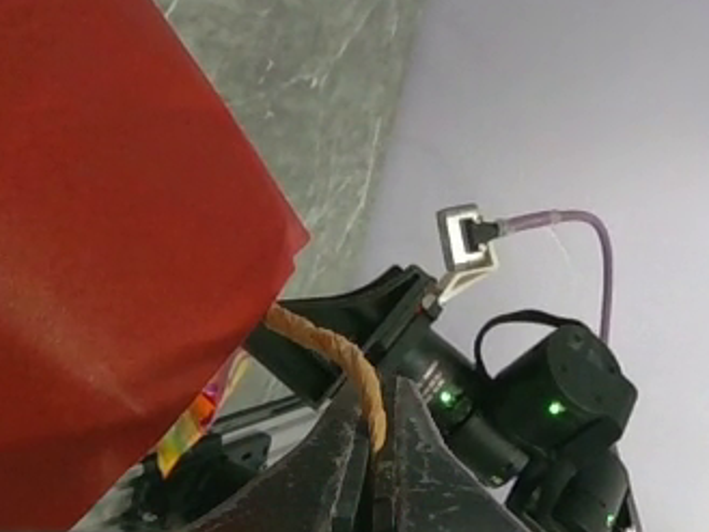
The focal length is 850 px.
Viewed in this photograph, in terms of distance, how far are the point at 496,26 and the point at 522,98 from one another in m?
0.088

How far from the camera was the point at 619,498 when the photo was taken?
528mm

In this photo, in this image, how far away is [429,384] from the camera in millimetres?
515

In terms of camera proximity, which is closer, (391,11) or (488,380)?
(488,380)

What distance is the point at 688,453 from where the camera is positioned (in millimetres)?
871

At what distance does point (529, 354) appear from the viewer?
496mm

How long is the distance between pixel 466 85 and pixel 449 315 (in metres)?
0.267

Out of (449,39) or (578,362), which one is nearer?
(578,362)

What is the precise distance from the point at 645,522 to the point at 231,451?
458 mm

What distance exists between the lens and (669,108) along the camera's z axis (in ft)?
2.859

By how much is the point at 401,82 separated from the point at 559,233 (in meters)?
0.243

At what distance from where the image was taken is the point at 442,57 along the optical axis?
981 millimetres

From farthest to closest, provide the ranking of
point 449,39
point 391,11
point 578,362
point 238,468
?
point 449,39
point 391,11
point 238,468
point 578,362

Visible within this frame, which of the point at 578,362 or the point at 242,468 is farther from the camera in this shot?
the point at 242,468

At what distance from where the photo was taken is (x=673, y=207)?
2.853ft

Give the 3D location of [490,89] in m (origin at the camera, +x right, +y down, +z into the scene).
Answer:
(0.155, -0.201, 0.956)

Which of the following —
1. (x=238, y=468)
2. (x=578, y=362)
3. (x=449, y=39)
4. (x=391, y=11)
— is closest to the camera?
(x=578, y=362)

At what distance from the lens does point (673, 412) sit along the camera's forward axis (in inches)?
34.48

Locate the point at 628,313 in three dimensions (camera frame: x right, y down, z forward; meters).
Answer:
(0.296, 0.051, 0.893)

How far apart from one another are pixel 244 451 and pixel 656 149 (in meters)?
0.525

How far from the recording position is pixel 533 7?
3.067ft

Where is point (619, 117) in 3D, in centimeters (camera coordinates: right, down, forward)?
(28.6, -16.0, 89.4)

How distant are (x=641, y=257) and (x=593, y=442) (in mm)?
444
